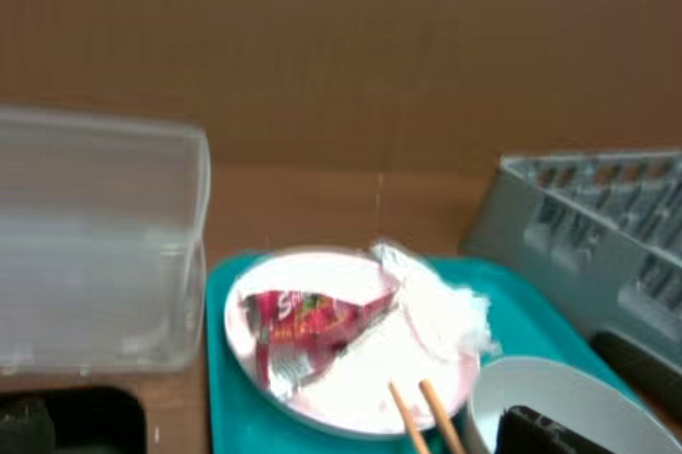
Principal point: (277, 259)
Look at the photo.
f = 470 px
Report the 3D vector pointing from the gripper's fingertips to the small red shiny snack wrapper. Axes: x right, y down, z forward. Units: inches.
Answer:
[0.7, 0.2, 7.3]
